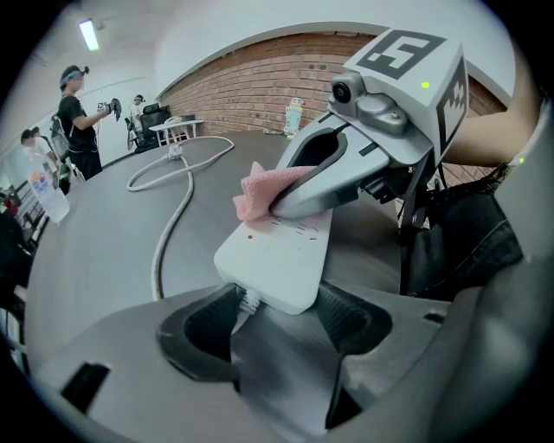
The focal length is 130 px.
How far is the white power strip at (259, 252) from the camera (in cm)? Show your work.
True size: about 8.4 cm
Edge pixels: (221, 246), (323, 264)
Size in pixels = sqrt((323 - 221)^2 + (264 - 246)^2) = 104 px
Distance = focal length * true size / size in pixels = 130 * 8.4 / 104 = 10.5 cm
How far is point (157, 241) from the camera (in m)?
0.120
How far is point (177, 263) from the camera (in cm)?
10.9
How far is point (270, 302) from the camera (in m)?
0.089
